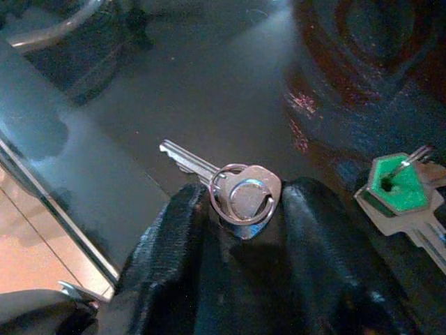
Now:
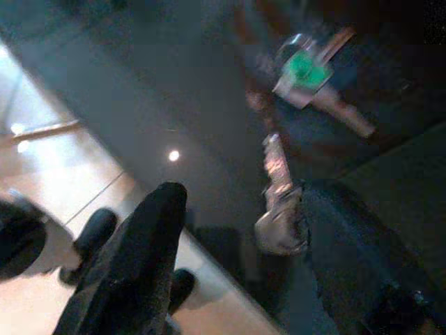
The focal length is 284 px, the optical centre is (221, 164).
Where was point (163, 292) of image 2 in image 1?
on the gripper
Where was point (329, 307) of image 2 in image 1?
on the gripper
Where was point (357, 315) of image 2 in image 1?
on the gripper
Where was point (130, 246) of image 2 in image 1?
on the gripper
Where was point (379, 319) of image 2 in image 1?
on the gripper
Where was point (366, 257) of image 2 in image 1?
on the gripper
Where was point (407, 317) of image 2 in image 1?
on the gripper
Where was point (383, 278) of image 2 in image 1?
on the gripper
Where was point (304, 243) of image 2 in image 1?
on the gripper
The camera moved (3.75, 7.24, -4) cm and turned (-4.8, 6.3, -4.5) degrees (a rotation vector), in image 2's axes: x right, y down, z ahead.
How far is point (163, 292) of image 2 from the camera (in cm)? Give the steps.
In image 1: it moves with the camera, so can't triangulate
Estimated depth ≈ 7.3 cm
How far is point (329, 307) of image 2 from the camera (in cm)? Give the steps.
In image 1: it moves with the camera, so can't triangulate
Estimated depth ≈ 8.0 cm
